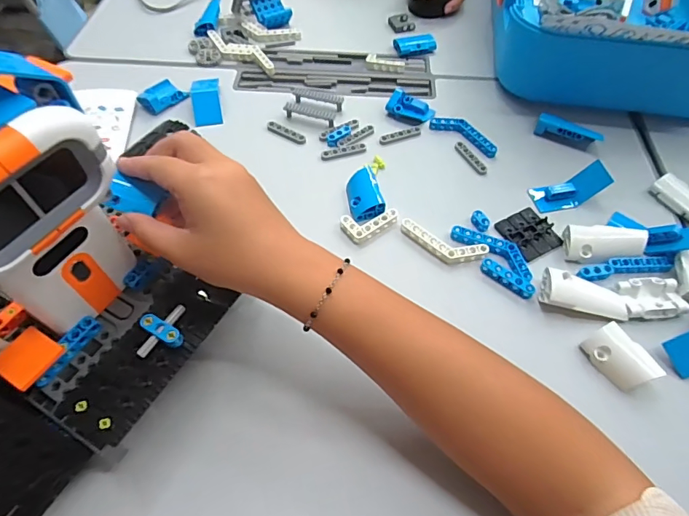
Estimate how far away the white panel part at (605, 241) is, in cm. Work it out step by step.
Edges: (563, 242), (646, 244)
Physical size: about 7.6 cm
Size in the image = sqrt((646 - 563)^2 + (244 - 242)^2) = 83 px
Focal length: about 450 px
Distance = focal length * physical size / size in the image = 450 * 7.6 / 83 = 41.2 cm
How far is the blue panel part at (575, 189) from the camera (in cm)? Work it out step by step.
Edges: (535, 205), (609, 173)
Physical size: about 8.2 cm
Size in the image = sqrt((609 - 535)^2 + (205 - 173)^2) = 81 px
Distance = focal length * physical size / size in the image = 450 * 8.2 / 81 = 45.6 cm
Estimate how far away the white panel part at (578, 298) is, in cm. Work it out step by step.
Edges: (539, 288), (627, 309)
Physical size: about 7.7 cm
Size in the image = sqrt((627 - 539)^2 + (309 - 288)^2) = 90 px
Distance = focal length * physical size / size in the image = 450 * 7.7 / 90 = 38.5 cm
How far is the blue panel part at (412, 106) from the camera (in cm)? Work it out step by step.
Edges: (389, 98), (430, 120)
Physical size: about 5.3 cm
Size in the image = sqrt((430 - 389)^2 + (120 - 98)^2) = 47 px
Distance = focal length * physical size / size in the image = 450 * 5.3 / 47 = 50.7 cm
